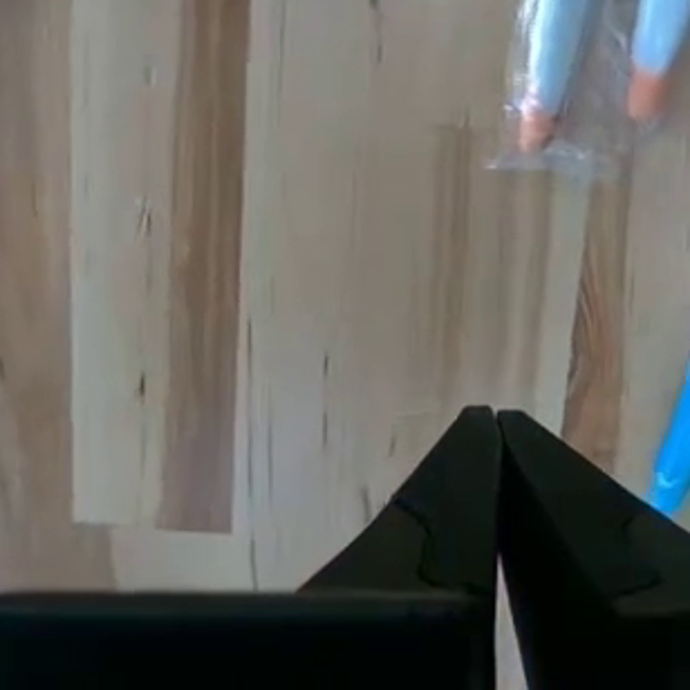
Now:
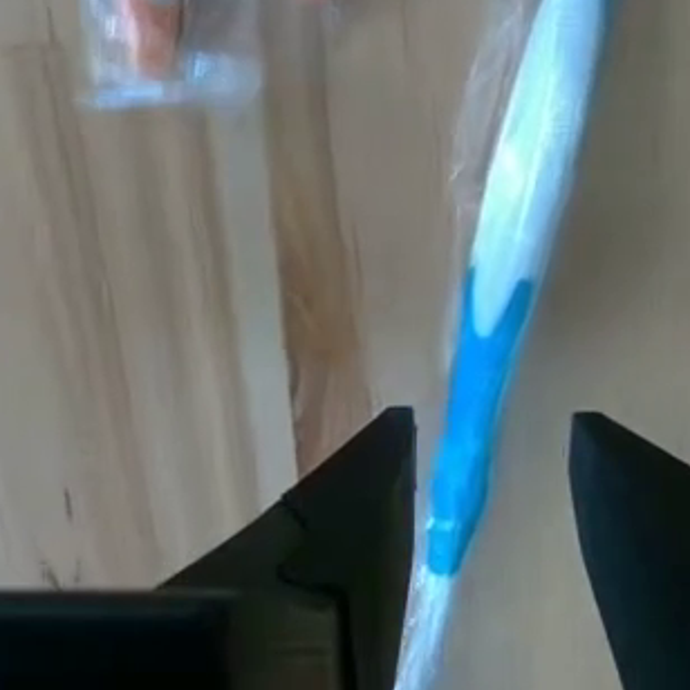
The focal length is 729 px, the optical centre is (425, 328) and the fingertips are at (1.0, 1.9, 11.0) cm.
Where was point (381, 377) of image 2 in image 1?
[635, 372]
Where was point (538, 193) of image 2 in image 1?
out of view
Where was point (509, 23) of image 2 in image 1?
out of view
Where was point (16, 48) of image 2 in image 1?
[443, 127]
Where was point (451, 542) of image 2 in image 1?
[671, 497]
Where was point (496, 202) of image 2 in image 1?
out of view
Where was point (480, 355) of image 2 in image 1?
out of view
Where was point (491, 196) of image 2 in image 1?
out of view
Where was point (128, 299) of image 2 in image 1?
[473, 300]
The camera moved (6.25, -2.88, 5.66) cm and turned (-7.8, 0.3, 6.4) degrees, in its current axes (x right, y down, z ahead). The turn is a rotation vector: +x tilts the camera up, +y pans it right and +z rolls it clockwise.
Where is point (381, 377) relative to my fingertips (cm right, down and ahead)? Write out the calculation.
In image 1: (635, 372)
Lens distortion: small
With the camera's turn undone = (635, 372) rotated by (7.8, -0.3, -6.4) degrees = (630, 249)
Disparity in x = 630 - 381 = 249 px
Pixels from centre = 630 - 425 = 205 px
Depth = (focal length * move right - pixels from centre * move ahead) / disparity = (729 * 6.25 - 205 * 5.66) / 249 = (4556.25 - 1160.3) / 249 = 3395.95 / 249 = 13.6 cm
Right of the camera = (x - centre x) * depth / focal length = (381 - 425) * 13.6 / 729 = -0.8 cm
Down from the camera = (y - centre y) * depth / focal length = (377 - 328) * 13.6 / 729 = 0.9 cm
From the fingertips = (right, down, depth) - fingertips = (-0.8, 0.9, 13.6) - (1.0, 1.9, 11.0) = (-1.8, -1.0, 2.6) cm
If I closed now, would that point be between the fingertips? no
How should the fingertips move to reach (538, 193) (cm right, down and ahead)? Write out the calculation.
In image 1: out of view, so can't triangulate
Estimated depth ~ 12.1 cm
Right of the camera = (x - centre x) * depth / focal length = (538 - 425) * 12.1 / 729 = 1.9 cm
Down from the camera = (y - centre y) * depth / focal length = (193 - 328) * 12.1 / 729 = -2.2 cm
From the fingertips = (right, down, depth) - fingertips = (1.9, -2.2, 12.1) - (1.0, 1.9, 11.0) = (0.9, -4.1, 1.1) cm
If I closed now, would that point be between the fingertips? no
